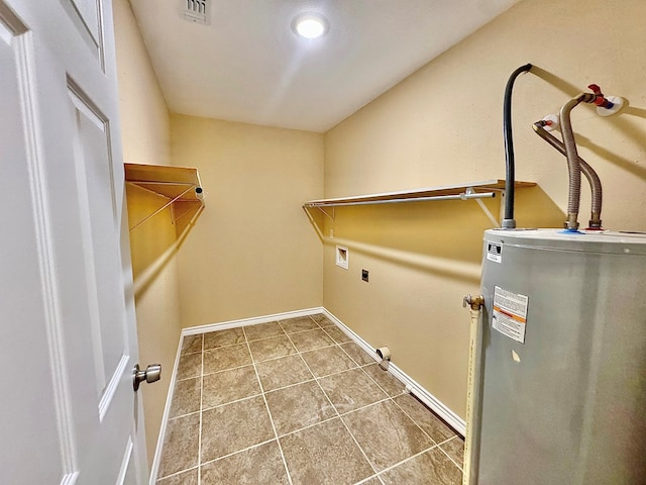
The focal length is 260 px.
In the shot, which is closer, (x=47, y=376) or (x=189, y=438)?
(x=47, y=376)

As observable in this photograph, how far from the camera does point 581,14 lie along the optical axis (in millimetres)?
1060

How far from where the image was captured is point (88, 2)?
0.59 meters

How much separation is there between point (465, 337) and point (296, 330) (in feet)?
6.26

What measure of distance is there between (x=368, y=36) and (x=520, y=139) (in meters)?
1.03

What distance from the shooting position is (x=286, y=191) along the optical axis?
3178mm

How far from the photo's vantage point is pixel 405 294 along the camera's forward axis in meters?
2.05

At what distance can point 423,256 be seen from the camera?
186cm

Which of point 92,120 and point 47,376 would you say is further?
point 92,120

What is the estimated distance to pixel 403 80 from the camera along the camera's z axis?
77.9 inches

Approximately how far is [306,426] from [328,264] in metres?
1.89

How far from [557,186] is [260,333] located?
2.83m

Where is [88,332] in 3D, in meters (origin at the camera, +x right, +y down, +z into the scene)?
(-0.45, 0.17, 0.50)

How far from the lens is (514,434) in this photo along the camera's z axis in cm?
82

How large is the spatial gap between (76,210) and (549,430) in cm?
127

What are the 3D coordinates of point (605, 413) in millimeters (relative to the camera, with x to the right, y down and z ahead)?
(715, 434, 658)

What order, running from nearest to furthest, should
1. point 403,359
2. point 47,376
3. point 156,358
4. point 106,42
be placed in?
point 47,376 → point 106,42 → point 156,358 → point 403,359

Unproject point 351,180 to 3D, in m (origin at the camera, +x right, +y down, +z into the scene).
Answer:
(0.30, -0.66, 2.74)

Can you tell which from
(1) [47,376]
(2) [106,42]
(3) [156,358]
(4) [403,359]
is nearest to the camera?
(1) [47,376]

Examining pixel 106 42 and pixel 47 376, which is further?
pixel 106 42

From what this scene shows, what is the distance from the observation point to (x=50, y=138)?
1.30 feet

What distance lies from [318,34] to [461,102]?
934 mm

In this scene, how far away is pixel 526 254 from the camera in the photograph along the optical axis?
0.77 meters
